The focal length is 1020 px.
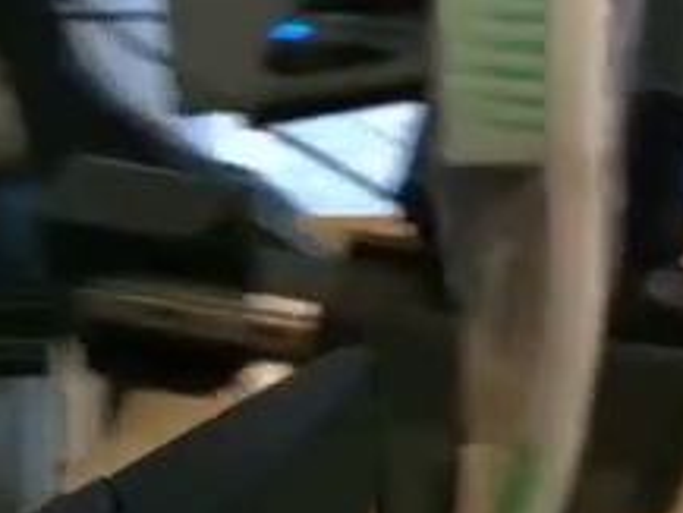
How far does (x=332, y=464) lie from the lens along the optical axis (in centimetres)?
9.5

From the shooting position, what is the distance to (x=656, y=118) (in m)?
0.167

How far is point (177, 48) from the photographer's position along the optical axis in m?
1.077

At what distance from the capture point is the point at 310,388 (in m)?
0.097

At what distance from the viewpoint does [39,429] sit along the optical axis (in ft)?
6.146

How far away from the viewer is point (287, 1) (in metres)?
1.107

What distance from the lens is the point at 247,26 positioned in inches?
42.71

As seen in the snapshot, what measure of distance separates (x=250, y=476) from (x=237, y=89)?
3.086ft

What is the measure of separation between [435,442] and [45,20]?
536 millimetres

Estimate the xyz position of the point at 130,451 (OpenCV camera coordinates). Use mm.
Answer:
(-137, 133, 766)

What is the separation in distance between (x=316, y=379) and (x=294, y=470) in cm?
1.4

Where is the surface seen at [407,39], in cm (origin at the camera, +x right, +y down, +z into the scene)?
(6.8, -21.9, 103.4)

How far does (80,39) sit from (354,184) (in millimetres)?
354

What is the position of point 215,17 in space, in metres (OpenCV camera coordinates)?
(-0.124, -0.250, 1.115)

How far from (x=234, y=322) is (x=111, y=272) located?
0.98 inches

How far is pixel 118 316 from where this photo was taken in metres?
0.221

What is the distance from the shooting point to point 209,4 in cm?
114.2
